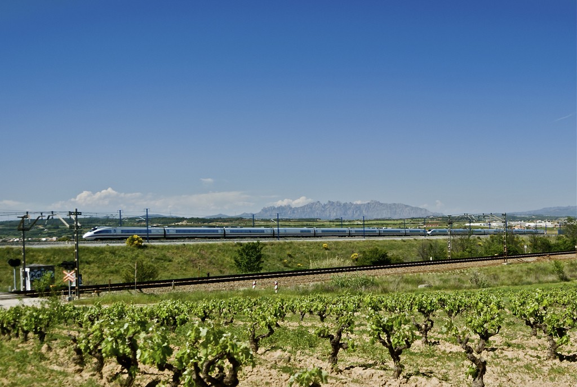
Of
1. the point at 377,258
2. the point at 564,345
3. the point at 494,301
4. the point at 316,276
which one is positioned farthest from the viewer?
the point at 377,258

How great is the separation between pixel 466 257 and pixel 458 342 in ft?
181

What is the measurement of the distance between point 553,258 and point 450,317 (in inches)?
2183

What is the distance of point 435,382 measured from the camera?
1414 cm

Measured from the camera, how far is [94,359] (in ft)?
51.3

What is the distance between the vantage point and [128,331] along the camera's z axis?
12.0 metres

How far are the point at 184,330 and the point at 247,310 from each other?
2.94 m

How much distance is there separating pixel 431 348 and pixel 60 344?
552 inches

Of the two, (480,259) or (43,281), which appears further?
(480,259)

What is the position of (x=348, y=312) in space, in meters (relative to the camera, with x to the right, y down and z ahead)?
(2.58, 5.11, 20.44)

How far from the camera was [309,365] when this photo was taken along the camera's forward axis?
16.0 m

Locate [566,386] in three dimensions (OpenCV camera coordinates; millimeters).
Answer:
(8256, 5722, 14117)

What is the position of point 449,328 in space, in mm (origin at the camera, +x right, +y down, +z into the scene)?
(5735, 4804, 16891)

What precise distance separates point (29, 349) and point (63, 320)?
5820 millimetres

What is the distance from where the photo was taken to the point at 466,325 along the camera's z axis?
18.0m

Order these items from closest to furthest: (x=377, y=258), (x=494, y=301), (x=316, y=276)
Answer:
1. (x=494, y=301)
2. (x=316, y=276)
3. (x=377, y=258)

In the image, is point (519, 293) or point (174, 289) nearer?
point (519, 293)

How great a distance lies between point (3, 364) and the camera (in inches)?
561

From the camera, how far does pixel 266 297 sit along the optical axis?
32875 mm

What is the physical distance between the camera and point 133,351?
39.0ft

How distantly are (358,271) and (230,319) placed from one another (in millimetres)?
26420

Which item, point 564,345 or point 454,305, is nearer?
point 564,345

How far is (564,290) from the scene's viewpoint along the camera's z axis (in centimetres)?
3341
